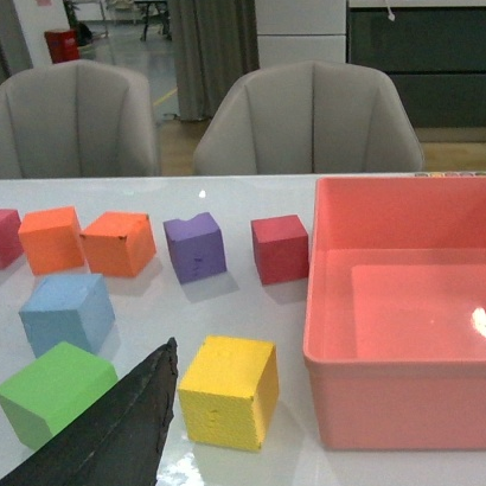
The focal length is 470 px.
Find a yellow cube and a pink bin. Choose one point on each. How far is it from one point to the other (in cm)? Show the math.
Yellow cube: pixel (226, 391), depth ≈ 35.2 cm
Pink bin: pixel (455, 309), depth ≈ 52.5 cm
Difference across the image ≈ 22.6 cm
Depth difference = 52.5 − 35.2 = 17.3 cm
Distance = √(difference across the image² + depth difference²) = √(22.6² + 17.3²) = 28.5 cm
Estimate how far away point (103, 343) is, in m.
0.492
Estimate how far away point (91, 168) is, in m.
1.081
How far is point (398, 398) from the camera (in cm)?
33.8
